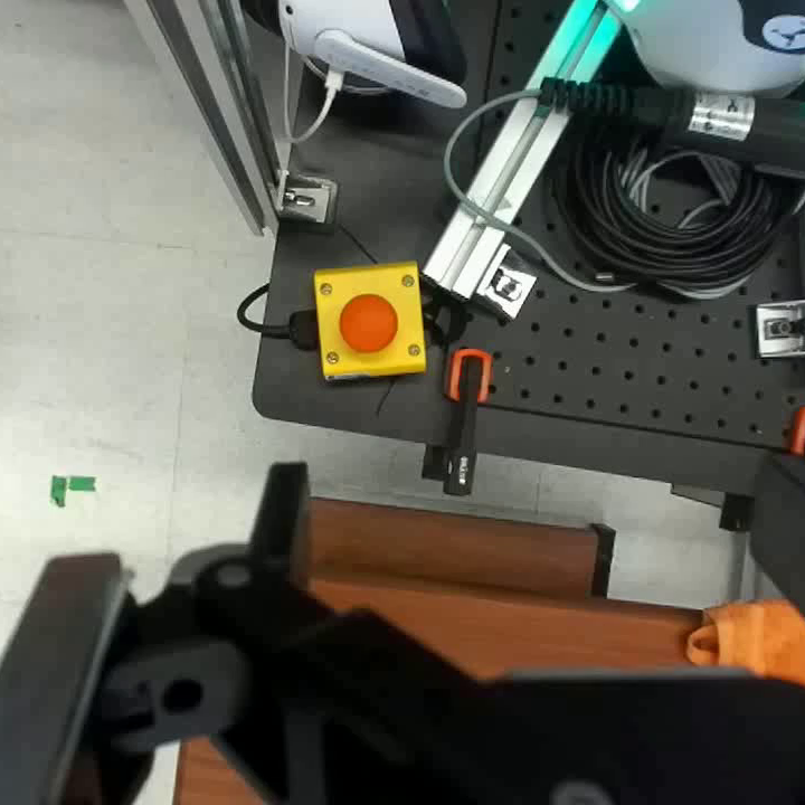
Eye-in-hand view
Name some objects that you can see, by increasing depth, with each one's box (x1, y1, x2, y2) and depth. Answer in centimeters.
black cable coil: [550, 85, 802, 297], 59.2 cm
orange black clamp: [442, 349, 492, 496], 61.8 cm

